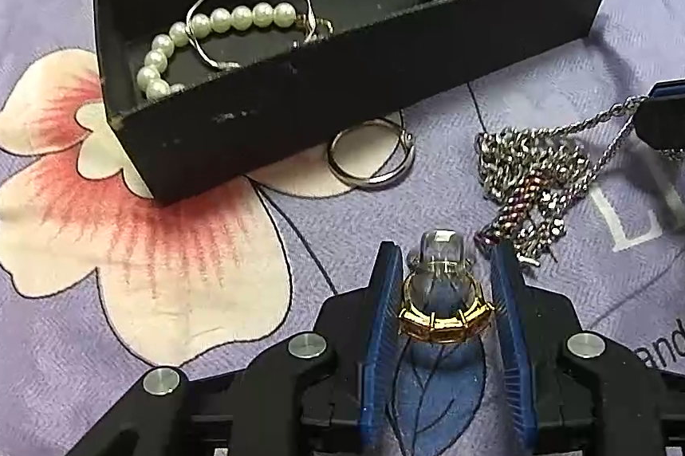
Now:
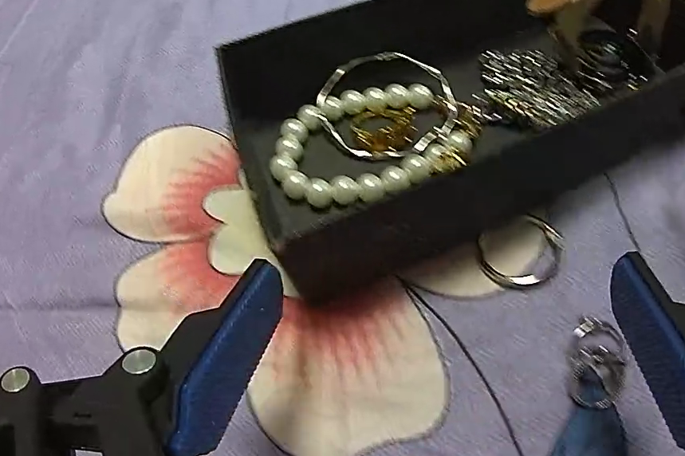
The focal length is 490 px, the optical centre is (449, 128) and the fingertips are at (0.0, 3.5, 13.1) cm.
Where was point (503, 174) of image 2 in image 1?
[349, 64]
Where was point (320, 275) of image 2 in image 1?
[164, 165]
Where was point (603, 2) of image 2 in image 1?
out of view
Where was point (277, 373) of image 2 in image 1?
[126, 272]
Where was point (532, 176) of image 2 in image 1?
[380, 73]
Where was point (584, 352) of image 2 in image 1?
[431, 262]
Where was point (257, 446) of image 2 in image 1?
[108, 349]
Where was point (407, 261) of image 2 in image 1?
[259, 162]
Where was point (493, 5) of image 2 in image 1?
out of view
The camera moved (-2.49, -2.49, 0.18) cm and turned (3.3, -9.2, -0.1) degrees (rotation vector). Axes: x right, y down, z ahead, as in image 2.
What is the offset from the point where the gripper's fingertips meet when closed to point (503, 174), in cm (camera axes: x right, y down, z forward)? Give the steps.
In image 1: (349, 64)
Lens distortion: small
Without the rotation = (349, 64) rotated by (-3.3, 9.2, 0.1) degrees = (429, 93)
Parallax in y = 93 - 174 = -81 px
Pixels from centre = 93 - 128 = -35 px
Depth = (focal length * move down - pixels from centre * move ahead) / parallax = (490 * (-2.49) - (-35) * 0.18) / (-81) = (-1220.1 - (-6.3)) / (-81) = -1213.8 / (-81) = 15.0 cm
Right of the camera = (x - centre x) * depth / focal length = (503 - 449) * 15.0 / 490 = 1.7 cm
Down from the camera = (y - centre y) * depth / focal length = (174 - 128) * 15.0 / 490 = 1.4 cm
Offset = (right, down, depth) - fingertips = (1.7, 1.4, 15.0) - (0.0, 3.5, 13.1) = (1.7, -2.1, 1.9) cm
Between the fingers? no
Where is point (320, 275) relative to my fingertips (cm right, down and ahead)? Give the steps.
In image 1: (164, 165)
Lens distortion: significant, but it mostly cancels in the depth
Without the rotation = (164, 165) rotated by (-3.3, 9.2, 0.1) degrees = (260, 189)
Parallax in y = 189 - 275 = -86 px
Pixels from centre = 189 - 128 = 61 px
Depth = (focal length * move down - pixels from centre * move ahead) / parallax = (490 * (-2.49) - 61 * 0.18) / (-86) = (-1220.1 - 10.98) / (-86) = -1231.08 / (-86) = 14.3 cm
Right of the camera ≈ -4.0 cm
Down from the camera ≈ 4.6 cm
Offset = (right, down, depth) - fingertips = (-4.0, 4.6, 14.3) - (0.0, 3.5, 13.1) = (-4.0, 1.1, 1.2) cm
Between the fingers? maybe
